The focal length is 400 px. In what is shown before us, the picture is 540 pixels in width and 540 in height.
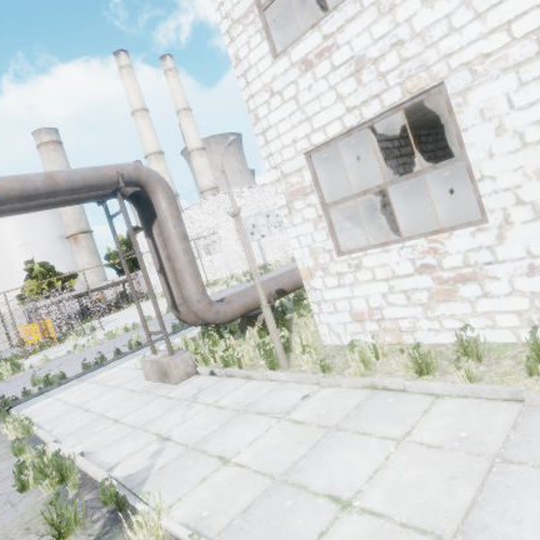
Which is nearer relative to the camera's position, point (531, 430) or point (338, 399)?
point (531, 430)

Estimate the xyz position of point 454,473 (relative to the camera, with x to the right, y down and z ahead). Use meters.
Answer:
(1.67, 1.82, 3.71)

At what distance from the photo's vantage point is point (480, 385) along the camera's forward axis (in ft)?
15.5

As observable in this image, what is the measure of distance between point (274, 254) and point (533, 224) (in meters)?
34.3

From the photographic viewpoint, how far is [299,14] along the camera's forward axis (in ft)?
31.1

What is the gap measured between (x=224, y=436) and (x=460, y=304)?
4.12 metres

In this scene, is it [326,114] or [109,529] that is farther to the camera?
[326,114]

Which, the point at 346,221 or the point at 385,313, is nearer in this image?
the point at 385,313

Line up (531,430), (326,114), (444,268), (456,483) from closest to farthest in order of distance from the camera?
(456,483), (531,430), (444,268), (326,114)

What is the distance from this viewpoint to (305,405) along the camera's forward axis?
6171 mm

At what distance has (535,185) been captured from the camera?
4985 mm

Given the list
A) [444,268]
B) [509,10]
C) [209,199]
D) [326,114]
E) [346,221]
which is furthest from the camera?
[209,199]

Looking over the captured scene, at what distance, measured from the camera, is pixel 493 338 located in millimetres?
6012

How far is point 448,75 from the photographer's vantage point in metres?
5.31

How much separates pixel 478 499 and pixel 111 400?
8.83 metres

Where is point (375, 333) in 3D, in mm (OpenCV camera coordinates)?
(2014, 1168, 7612)

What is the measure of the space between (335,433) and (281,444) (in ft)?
2.36

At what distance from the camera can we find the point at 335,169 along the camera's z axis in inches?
372

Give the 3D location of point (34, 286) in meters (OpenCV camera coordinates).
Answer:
(-26.46, 1.70, 46.44)

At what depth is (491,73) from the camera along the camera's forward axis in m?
4.93

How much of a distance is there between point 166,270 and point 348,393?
6521 mm

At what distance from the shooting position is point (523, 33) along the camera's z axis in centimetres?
456

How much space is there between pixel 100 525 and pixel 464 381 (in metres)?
4.66
